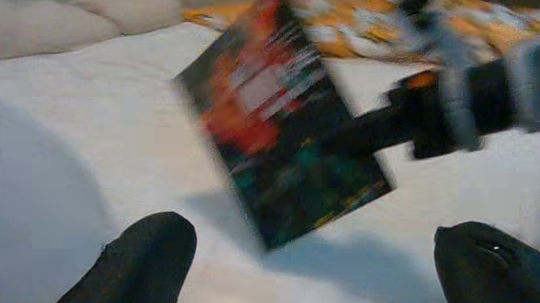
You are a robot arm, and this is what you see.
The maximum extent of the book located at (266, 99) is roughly 0.193 m.
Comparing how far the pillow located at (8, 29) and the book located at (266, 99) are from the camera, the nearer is the book.
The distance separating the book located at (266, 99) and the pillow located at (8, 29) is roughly 0.941 m.
